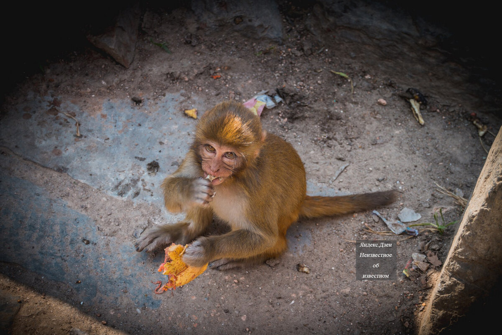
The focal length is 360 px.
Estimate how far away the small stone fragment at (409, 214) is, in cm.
427.0
